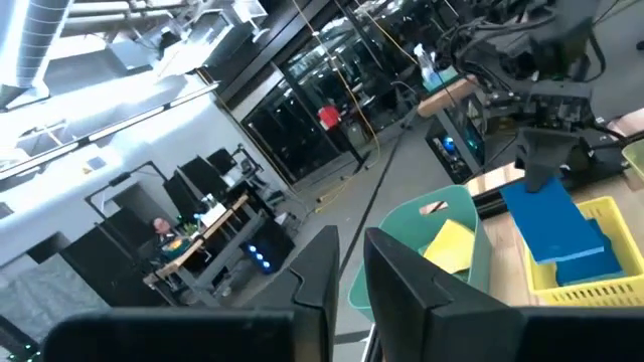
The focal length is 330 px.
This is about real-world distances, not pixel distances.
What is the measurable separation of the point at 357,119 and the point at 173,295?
3331 mm

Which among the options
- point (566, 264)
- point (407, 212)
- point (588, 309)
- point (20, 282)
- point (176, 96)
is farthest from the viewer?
point (176, 96)

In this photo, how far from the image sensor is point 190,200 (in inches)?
148.91

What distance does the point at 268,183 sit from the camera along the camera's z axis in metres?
5.374

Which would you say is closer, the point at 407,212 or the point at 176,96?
the point at 407,212

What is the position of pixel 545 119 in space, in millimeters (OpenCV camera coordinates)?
(271, -79, 393)

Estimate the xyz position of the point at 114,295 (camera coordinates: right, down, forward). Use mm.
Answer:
(-2355, 1248, 3621)

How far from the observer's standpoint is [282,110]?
201.86 inches

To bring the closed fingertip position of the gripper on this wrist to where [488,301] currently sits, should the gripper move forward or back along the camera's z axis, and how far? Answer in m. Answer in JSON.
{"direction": "back", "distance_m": 0.051}

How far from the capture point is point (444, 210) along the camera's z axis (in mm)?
641

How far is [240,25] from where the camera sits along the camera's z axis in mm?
4542

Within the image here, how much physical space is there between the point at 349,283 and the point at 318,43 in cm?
353.3

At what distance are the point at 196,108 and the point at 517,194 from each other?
17.431ft

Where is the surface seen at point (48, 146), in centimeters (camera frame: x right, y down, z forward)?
(-306.5, -42.1, 358.6)

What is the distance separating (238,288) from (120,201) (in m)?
1.727

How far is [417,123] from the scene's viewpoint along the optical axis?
4.896 metres

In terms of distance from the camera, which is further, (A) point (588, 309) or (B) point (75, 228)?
(B) point (75, 228)

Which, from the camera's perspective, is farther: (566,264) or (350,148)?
(350,148)

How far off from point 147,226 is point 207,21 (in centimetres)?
265.9

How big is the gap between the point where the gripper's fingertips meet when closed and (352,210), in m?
3.584

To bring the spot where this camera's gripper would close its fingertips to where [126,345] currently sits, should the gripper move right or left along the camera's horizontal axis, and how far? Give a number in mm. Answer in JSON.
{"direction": "left", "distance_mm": 32}

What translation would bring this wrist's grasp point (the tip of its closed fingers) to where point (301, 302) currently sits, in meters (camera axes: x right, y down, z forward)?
(-0.014, 0.002, -0.052)

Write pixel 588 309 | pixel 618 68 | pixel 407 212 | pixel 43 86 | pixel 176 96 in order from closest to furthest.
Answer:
pixel 588 309 → pixel 407 212 → pixel 618 68 → pixel 43 86 → pixel 176 96

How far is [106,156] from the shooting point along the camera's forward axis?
4.147 metres

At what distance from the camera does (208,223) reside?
365.1cm

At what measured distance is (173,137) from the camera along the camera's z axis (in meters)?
4.724

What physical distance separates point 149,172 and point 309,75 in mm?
2599
